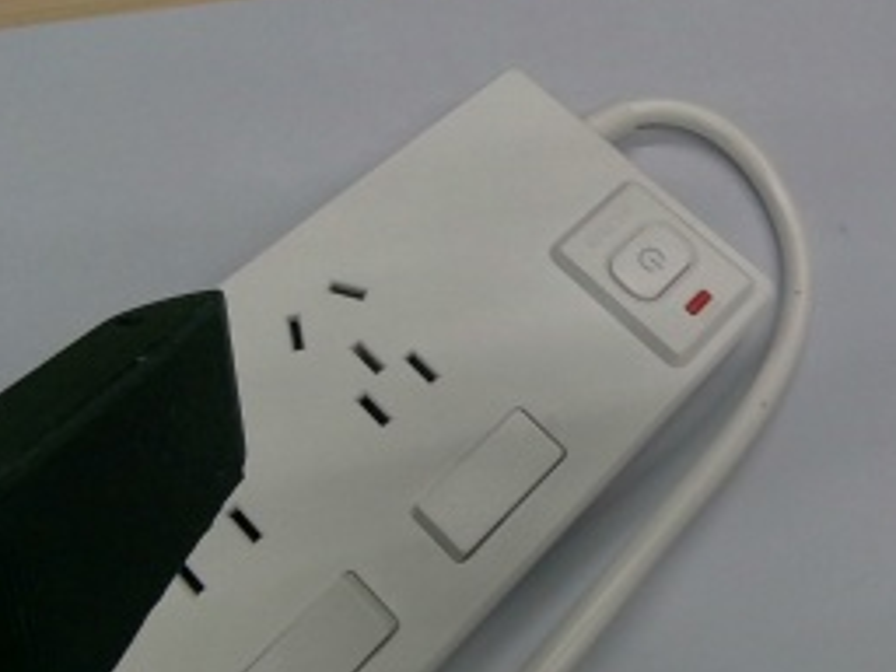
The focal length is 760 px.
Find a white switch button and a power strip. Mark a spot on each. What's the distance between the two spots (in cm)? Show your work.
White switch button: at (652, 260), depth ≈ 16.5 cm
Power strip: at (491, 313), depth ≈ 15.9 cm
Gap in the image plane ≈ 3.6 cm
Depth gap = 16.5 - 15.9 = 0.6 cm
Distance = √(gap in the image plane² + depth gap²) = √(3.6² + 0.6²) = 3.6 cm
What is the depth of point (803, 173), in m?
0.209
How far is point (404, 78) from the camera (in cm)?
20.9
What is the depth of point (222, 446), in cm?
8.6
